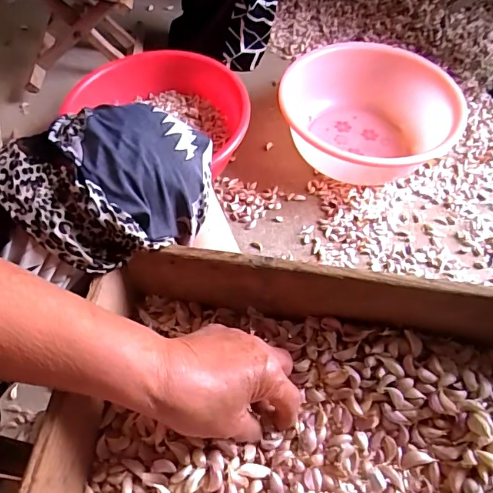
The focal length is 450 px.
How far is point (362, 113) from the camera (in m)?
0.902
